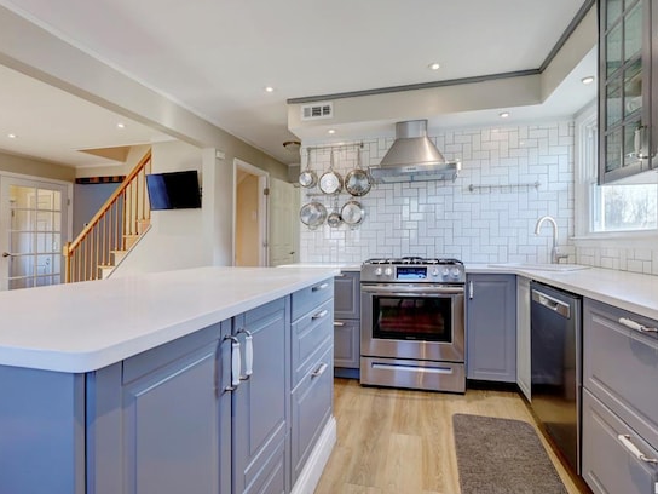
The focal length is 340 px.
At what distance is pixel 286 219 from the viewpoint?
5904 millimetres

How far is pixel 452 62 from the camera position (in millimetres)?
2620

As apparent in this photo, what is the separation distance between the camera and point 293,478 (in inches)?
56.0

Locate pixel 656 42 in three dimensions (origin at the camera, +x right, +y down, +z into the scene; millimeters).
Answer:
(1317, -819, 1334)

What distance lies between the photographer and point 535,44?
2.36 m

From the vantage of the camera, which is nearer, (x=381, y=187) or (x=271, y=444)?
(x=271, y=444)

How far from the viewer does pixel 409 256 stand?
3402 mm

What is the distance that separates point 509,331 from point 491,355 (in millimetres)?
239

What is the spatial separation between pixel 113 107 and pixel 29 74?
0.58m

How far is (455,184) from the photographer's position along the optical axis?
3.29m

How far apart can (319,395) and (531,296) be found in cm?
149

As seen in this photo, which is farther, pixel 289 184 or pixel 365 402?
pixel 289 184

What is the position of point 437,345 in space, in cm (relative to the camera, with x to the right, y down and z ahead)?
(86, 78, 269)

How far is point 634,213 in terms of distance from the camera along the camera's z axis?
2.17 m

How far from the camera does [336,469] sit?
177 centimetres

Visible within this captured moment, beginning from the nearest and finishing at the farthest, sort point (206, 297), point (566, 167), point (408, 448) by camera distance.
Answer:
point (206, 297)
point (408, 448)
point (566, 167)

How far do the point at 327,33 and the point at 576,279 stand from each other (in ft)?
7.05

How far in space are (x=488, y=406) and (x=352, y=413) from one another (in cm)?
99

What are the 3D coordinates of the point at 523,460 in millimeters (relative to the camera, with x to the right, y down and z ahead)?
(1041, 1142, 1794)

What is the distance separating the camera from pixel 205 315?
826 millimetres

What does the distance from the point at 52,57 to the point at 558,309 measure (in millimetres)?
3361

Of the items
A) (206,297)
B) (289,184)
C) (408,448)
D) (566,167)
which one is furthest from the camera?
(289,184)

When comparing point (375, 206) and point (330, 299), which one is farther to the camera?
point (375, 206)
